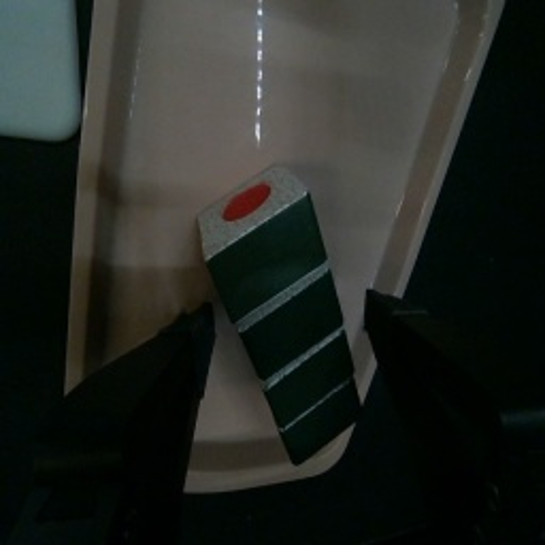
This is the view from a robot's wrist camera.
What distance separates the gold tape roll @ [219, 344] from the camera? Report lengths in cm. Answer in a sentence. This image doesn't seem to have a gold tape roll in it.
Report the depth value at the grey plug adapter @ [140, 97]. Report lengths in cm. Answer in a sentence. This photo doesn't show any grey plug adapter.
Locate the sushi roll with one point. [273, 299]
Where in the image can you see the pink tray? [145, 203]
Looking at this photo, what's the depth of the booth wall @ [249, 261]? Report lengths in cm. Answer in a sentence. I can't find the booth wall in this picture.
